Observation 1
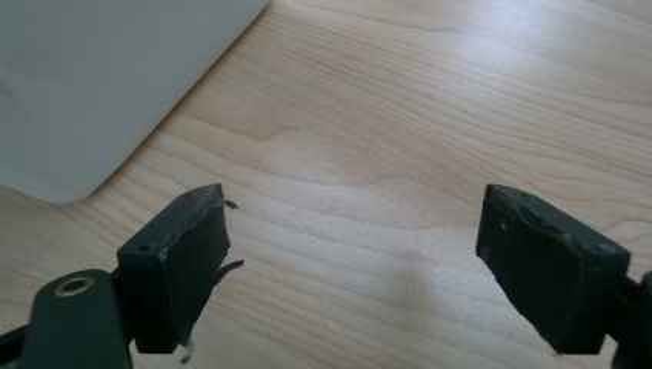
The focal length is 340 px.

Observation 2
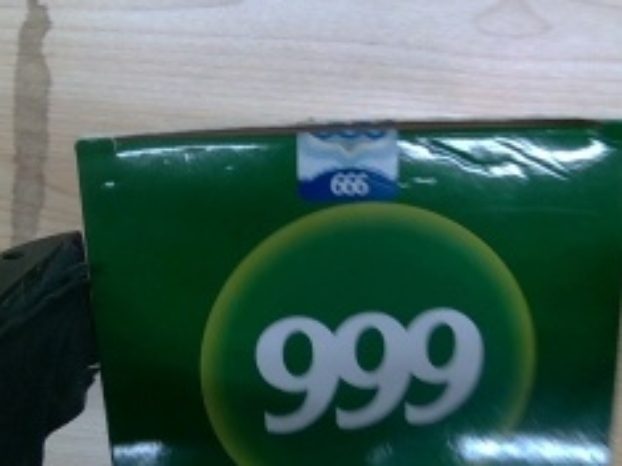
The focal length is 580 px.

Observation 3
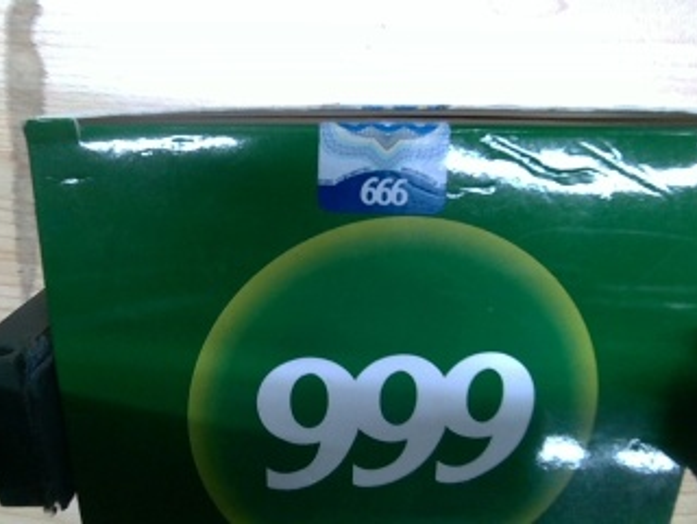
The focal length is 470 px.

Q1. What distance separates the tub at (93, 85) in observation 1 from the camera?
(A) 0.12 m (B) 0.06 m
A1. A

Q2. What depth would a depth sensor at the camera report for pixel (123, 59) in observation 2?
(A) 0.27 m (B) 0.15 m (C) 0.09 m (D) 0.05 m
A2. B

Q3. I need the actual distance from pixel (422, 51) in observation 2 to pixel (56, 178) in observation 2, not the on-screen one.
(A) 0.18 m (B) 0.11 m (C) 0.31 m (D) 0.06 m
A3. B

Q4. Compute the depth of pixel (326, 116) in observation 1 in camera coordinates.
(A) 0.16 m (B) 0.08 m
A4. A

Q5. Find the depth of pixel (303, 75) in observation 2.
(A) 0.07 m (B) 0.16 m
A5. B

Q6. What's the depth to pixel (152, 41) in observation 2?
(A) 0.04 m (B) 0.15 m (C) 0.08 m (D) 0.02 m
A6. B

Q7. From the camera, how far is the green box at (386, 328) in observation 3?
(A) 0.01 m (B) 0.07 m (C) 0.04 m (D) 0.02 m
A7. B

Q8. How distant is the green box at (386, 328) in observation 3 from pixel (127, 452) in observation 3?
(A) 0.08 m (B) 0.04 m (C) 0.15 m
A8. B

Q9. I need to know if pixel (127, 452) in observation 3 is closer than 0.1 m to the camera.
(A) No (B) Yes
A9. B

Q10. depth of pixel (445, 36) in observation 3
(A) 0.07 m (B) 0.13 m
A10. B

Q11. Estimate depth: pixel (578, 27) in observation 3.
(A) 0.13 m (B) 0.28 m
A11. A

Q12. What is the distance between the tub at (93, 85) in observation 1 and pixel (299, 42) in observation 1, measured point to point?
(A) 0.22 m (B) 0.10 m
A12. B

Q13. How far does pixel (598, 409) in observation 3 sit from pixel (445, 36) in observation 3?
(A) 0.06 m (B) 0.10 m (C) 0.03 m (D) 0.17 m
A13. B

